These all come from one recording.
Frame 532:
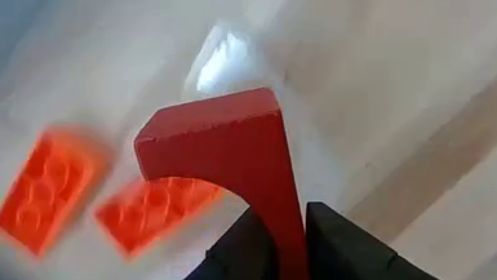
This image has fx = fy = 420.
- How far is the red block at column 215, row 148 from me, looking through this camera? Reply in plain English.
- The camera is 79 millimeters from the red block at column 215, row 148.
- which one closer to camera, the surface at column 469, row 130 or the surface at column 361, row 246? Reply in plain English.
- It's the surface at column 361, row 246.
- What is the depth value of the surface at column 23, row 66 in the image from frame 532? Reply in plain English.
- I'd say 224 millimeters.
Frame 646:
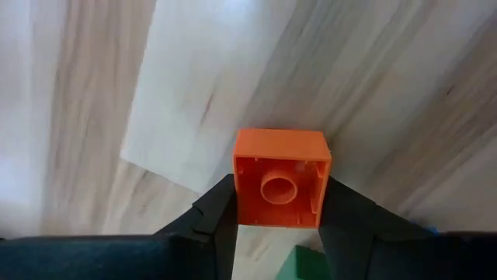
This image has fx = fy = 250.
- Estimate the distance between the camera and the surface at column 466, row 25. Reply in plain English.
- Maybe 79 millimeters.
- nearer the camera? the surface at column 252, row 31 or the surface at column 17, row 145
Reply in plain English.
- The surface at column 252, row 31, it seems.
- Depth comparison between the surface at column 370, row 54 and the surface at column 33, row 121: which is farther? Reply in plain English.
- The surface at column 33, row 121 lies farther out.
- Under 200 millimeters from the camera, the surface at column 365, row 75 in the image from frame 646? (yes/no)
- Yes
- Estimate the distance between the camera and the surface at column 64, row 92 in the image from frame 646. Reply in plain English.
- 106 millimeters.
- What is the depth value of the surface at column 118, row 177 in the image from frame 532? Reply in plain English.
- About 230 millimeters.
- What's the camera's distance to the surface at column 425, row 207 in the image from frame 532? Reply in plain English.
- Close to 225 millimeters.
